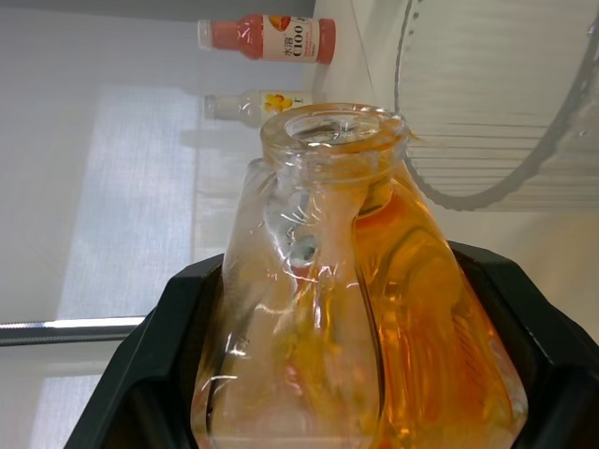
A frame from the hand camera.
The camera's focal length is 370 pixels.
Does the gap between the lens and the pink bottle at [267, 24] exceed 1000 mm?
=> no
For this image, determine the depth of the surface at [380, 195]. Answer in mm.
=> 81 mm
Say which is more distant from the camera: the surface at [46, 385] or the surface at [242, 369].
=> the surface at [46, 385]
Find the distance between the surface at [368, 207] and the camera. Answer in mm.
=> 79 mm
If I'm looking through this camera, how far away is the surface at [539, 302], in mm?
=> 66 mm
